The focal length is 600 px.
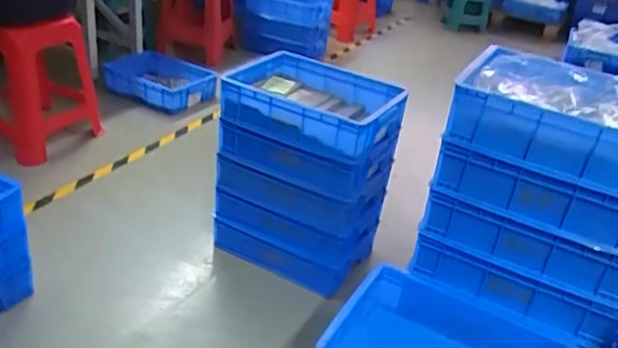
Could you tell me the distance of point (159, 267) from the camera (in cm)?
168.3

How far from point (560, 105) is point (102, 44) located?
213.8cm

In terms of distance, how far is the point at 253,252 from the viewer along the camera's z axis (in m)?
1.63

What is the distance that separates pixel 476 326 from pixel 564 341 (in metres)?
0.16

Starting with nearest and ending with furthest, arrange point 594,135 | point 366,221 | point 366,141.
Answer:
point 594,135 < point 366,141 < point 366,221

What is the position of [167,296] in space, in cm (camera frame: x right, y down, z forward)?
(-36.5, 31.5, 153.3)

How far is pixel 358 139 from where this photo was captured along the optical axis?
1.32 meters

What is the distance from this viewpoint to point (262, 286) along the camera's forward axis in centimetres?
169.2

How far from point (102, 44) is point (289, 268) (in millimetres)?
1589

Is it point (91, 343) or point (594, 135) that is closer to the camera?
point (594, 135)

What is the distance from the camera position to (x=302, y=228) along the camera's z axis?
151.0 cm

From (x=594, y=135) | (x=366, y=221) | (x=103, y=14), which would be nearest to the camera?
(x=594, y=135)

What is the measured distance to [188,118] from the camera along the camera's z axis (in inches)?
93.94

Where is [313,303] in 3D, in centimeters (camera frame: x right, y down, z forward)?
(1.2, 35.1, 161.5)

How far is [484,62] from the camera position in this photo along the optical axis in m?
1.13

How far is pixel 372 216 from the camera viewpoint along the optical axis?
1647 millimetres

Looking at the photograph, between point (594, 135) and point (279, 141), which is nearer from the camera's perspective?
point (594, 135)

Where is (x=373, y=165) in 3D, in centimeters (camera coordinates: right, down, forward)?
(16.1, -2.1, 151.0)

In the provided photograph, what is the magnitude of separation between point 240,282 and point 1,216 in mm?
665

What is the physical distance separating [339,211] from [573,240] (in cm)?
56.9

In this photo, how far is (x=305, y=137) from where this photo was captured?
1420mm

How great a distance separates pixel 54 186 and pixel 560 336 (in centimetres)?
151.9

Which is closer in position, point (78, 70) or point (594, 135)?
point (594, 135)
